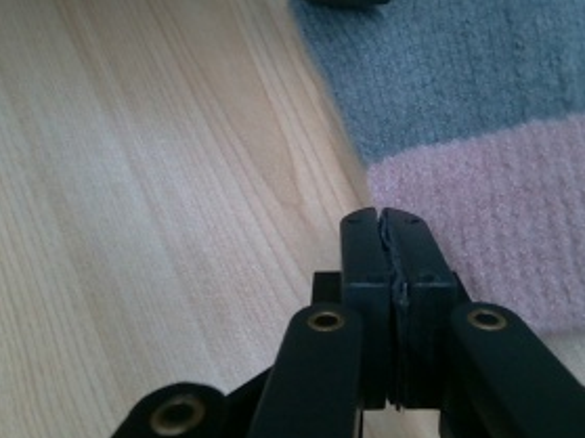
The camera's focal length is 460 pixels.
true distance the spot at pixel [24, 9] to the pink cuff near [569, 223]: 18.0 centimeters.
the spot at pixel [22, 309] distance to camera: 14.1 centimeters.
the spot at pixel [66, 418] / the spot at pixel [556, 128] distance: 14.9 centimeters.
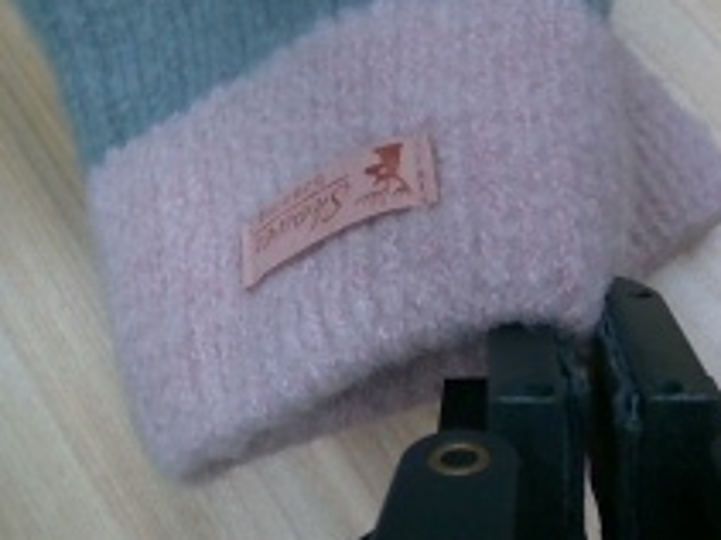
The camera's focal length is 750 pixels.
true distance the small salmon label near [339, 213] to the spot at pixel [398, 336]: 2.0 centimeters.
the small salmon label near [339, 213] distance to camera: 10.6 centimeters.
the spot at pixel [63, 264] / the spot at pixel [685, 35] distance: 15.4 centimeters.
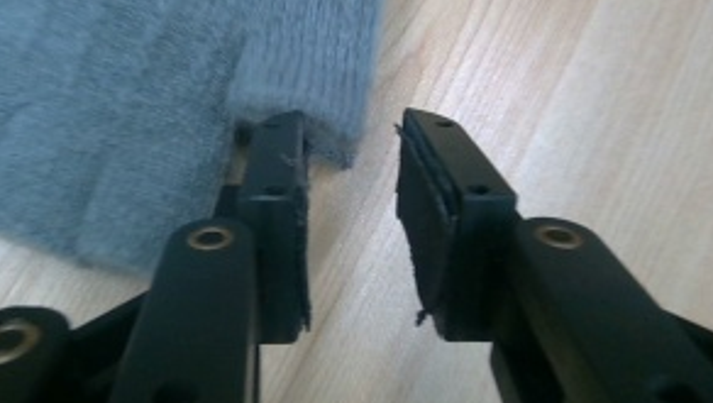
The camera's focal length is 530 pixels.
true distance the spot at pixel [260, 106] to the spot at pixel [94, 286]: 5.8 centimeters.
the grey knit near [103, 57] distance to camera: 11.9 centimeters.
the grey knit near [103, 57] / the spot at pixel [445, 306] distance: 9.5 centimeters.
